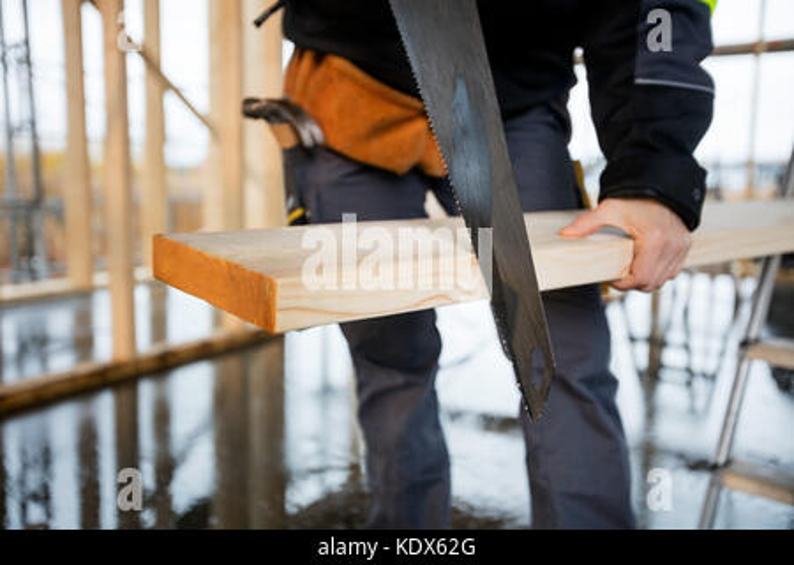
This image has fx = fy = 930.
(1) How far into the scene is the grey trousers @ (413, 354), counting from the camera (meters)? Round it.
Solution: 1.5 metres.
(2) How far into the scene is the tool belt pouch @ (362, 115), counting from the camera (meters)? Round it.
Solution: 1.4 metres.
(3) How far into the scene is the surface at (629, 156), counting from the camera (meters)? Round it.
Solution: 1.1 metres.
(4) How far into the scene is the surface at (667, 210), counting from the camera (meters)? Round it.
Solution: 1.1 metres.
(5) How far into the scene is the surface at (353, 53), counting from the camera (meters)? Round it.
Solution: 1.3 metres.
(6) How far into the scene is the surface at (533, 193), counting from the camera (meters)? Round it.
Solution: 1.3 metres.
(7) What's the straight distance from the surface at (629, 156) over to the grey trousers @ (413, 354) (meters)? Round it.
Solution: 0.5 metres.
